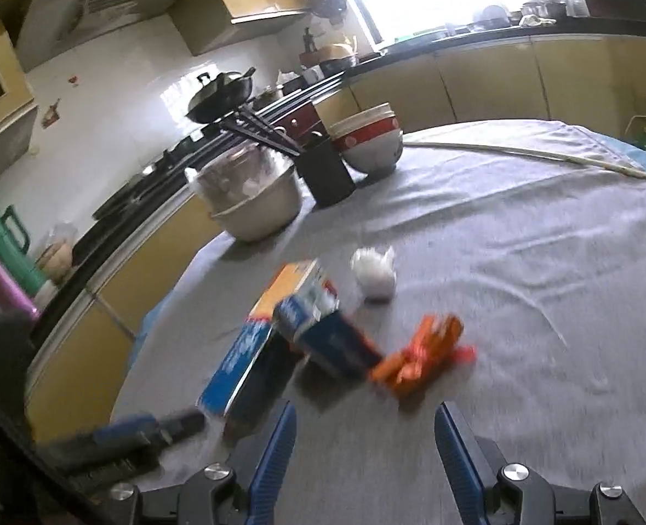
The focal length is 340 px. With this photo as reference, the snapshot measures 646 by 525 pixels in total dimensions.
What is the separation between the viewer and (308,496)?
0.19 metres

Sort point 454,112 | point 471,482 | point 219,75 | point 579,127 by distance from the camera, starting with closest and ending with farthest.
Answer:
point 471,482 → point 579,127 → point 219,75 → point 454,112

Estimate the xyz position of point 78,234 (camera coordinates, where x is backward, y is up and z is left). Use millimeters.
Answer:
(-900, 129, 811)

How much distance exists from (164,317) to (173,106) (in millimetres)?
1238

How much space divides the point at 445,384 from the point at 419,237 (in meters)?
0.19

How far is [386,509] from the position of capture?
160mm

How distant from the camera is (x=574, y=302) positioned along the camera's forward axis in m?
0.20

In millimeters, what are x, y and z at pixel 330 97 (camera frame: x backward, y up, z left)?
(-1326, 710, -15)

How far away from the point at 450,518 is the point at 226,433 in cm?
20.9

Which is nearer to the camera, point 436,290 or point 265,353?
point 265,353

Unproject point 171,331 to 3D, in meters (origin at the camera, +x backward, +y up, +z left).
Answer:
(-0.479, -0.098, 0.237)

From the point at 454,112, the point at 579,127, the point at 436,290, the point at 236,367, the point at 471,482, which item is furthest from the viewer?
the point at 454,112

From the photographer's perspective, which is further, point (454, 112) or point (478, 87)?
point (454, 112)

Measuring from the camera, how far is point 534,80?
1051mm

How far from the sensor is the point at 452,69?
47.55 inches

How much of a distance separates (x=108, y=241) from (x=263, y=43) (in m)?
1.83

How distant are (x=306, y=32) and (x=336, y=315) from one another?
2.14 metres

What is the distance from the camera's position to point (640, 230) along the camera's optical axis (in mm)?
215

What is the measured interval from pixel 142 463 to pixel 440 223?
35.8 cm

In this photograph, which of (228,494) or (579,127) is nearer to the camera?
(228,494)

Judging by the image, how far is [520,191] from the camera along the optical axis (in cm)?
34.8

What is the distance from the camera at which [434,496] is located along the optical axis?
0.501 ft

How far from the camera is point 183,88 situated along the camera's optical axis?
1.38m
